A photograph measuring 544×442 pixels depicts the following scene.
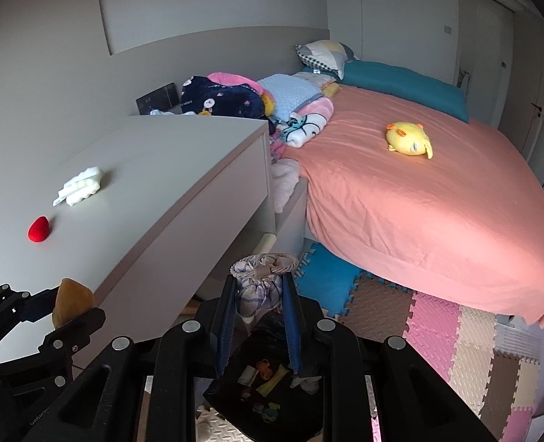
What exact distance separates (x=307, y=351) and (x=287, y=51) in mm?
1774

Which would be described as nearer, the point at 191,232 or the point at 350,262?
the point at 191,232

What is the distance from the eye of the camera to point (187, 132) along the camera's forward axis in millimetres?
406

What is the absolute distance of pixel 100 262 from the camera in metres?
0.20

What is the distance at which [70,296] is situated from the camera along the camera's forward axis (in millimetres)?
109

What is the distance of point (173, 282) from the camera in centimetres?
30.4

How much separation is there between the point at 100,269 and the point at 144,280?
0.200 ft

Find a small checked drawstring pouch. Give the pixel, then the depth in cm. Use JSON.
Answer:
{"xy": [261, 278], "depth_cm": 11.8}

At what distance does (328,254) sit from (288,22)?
1.60 m

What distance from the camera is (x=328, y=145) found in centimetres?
86.3

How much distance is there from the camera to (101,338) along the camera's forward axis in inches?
7.60

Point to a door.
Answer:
(526, 93)

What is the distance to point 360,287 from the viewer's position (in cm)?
94.6

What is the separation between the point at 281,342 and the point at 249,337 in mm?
122

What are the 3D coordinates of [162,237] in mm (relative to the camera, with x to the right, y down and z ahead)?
(-132, 20, 262)

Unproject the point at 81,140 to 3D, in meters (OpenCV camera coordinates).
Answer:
(-0.530, -0.229, 0.465)

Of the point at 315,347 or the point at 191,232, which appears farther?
the point at 191,232

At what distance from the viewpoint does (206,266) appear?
1.246 feet

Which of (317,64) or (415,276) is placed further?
(317,64)

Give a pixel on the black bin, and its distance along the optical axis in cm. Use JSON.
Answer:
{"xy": [259, 405], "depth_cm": 61.4}
